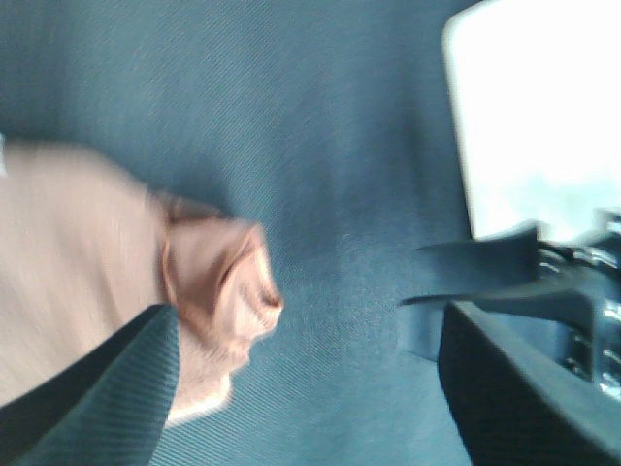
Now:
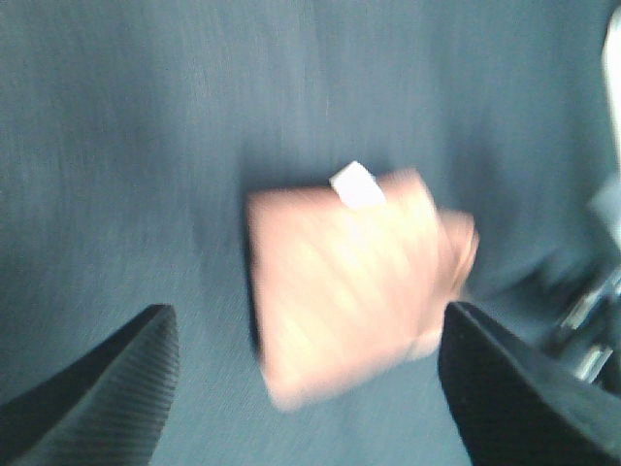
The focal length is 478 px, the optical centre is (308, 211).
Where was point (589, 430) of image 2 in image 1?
on the gripper
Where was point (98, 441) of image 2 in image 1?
on the gripper
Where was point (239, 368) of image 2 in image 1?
out of view
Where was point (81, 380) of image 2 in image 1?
on the gripper
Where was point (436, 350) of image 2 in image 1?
[223, 445]
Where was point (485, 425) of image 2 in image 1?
on the gripper
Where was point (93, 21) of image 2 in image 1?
out of view
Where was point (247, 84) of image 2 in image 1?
out of view
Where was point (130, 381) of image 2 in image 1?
on the gripper
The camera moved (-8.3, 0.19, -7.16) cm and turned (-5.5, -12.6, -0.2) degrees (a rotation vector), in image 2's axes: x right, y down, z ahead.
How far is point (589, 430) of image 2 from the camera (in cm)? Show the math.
Same point in image 1: it moves with the camera, so can't triangulate
Depth: about 6.7 cm
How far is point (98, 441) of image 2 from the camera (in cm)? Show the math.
Same point in image 1: it moves with the camera, so can't triangulate
Depth: about 7.8 cm
